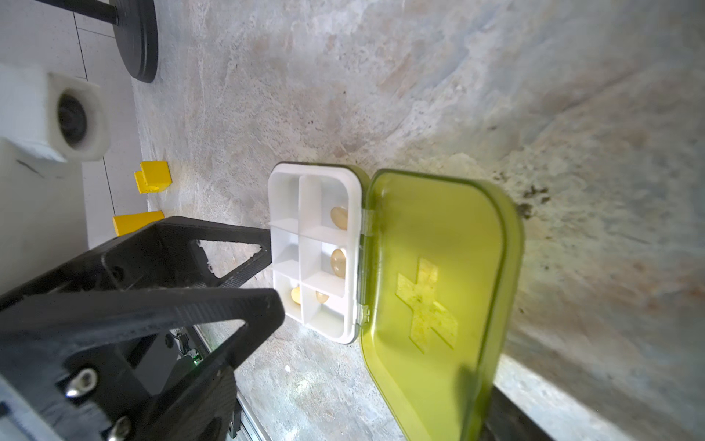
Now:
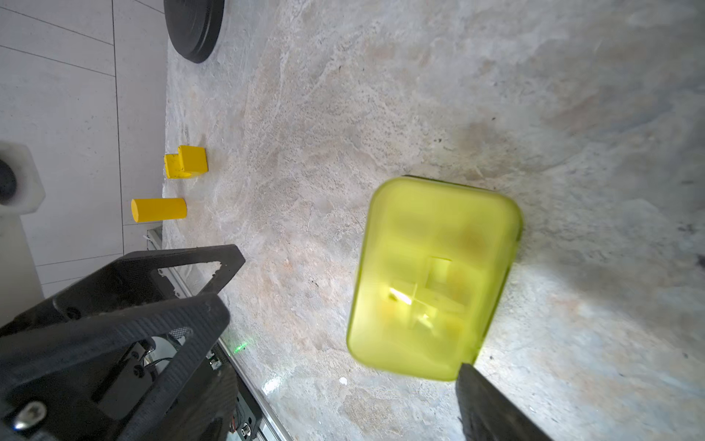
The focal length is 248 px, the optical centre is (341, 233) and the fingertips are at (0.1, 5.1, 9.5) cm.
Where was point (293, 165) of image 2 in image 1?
[223, 165]
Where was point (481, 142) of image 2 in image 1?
[340, 117]
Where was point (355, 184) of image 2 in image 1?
[264, 176]
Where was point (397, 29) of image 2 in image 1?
[266, 19]
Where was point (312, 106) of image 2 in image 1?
[225, 107]
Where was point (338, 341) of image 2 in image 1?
[278, 331]
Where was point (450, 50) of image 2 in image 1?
[304, 31]
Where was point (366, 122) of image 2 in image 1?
[261, 115]
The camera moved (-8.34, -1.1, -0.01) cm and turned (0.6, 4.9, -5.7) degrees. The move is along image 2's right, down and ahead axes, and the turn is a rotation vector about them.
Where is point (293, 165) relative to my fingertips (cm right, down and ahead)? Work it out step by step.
Match in image 1: (223, 165)
Lens distortion: small
With the camera's turn undone = (223, 165) rotated by (-0.6, -4.9, 5.7) degrees = (204, 152)
Shift in x = 204 - 293 = -89 px
Pixels from centre = 204 - 341 = -137 px
Depth = (focal length * move right - pixels from centre * move ahead) / shift = (248 * (-8.34) - (-137) * (-0.01)) / (-89) = (-2068.32 - 1.37) / (-89) = -2069.69 / (-89) = 23.3 cm
Right of the camera: about -4.5 cm
Down from the camera: about -6.0 cm
Offset = (right, down, depth) - fingertips = (-4.5, -6.0, 23.3) - (0.1, 5.1, 9.5) = (-4.6, -11.1, 13.8) cm
Between the fingers? no
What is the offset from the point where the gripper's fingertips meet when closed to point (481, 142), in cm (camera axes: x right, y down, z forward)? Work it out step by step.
Match in image 1: (340, 117)
Lens distortion: small
With the camera's turn undone = (340, 117) rotated by (-0.6, -4.9, 5.7) degrees = (330, 119)
Shift in x = 330 - 481 = -151 px
Pixels from centre = 330 - 341 = -11 px
Depth = (focal length * move right - pixels from centre * move ahead) / shift = (248 * (-8.34) - (-11) * (-0.01)) / (-151) = (-2068.32 - 0.11) / (-151) = -2068.43 / (-151) = 13.7 cm
Right of the camera: about 7.8 cm
Down from the camera: about -4.7 cm
Offset = (right, down, depth) - fingertips = (7.8, -4.7, 13.7) - (0.1, 5.1, 9.5) = (7.7, -9.8, 4.2) cm
Between the fingers? no
